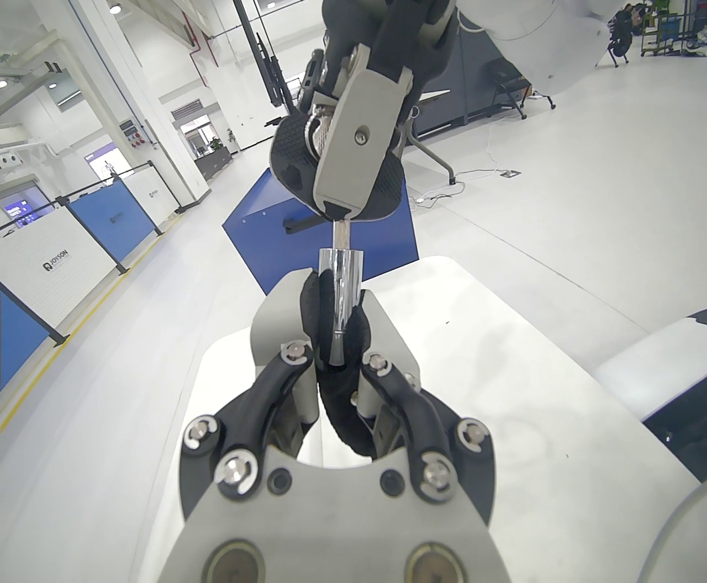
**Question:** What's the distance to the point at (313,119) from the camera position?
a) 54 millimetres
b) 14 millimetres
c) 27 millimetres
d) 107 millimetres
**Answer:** d)

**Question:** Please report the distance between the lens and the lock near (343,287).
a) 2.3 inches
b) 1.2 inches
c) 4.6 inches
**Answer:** c)

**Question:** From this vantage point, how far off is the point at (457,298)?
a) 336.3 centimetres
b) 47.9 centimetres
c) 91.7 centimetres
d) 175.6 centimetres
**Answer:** b)

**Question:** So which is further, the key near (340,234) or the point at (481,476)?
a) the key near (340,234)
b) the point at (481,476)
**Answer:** a)

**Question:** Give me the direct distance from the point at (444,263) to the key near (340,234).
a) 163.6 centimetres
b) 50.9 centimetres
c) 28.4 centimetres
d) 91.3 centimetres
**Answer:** b)

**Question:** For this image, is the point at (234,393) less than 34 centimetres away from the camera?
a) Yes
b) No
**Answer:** b)

